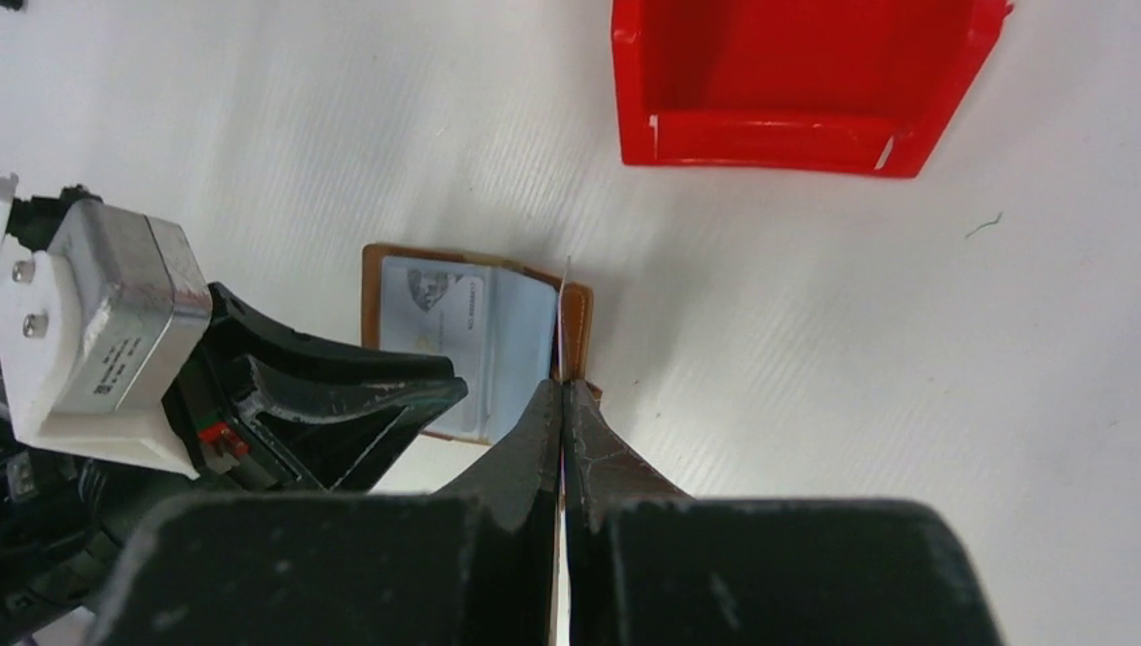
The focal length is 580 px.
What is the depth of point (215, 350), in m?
0.201
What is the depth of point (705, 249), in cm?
28.1
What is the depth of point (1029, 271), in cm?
25.3
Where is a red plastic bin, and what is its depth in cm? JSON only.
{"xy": [778, 84], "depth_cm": 26.0}
